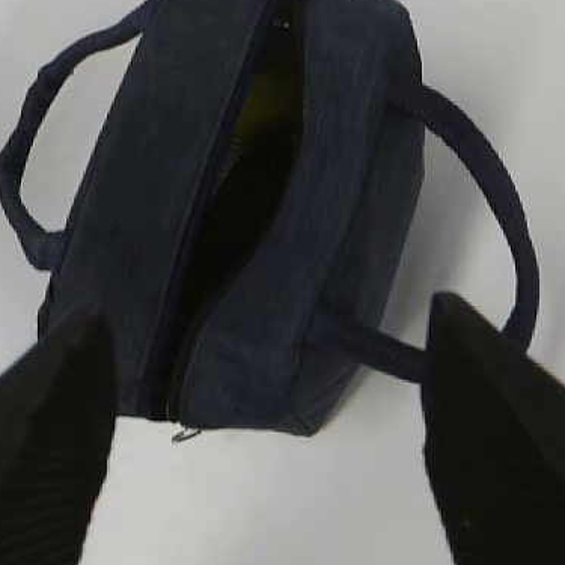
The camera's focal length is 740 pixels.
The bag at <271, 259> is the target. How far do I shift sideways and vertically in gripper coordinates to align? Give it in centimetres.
Right by 0.6 centimetres, down by 7.5 centimetres

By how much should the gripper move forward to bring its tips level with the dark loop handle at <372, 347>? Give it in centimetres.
Approximately 15.0 centimetres

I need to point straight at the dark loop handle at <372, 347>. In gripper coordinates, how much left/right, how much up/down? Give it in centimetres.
Right by 4.8 centimetres, down by 11.2 centimetres

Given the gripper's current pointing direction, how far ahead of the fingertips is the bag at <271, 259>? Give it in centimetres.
Approximately 16.0 centimetres

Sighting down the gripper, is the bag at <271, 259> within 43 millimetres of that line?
No

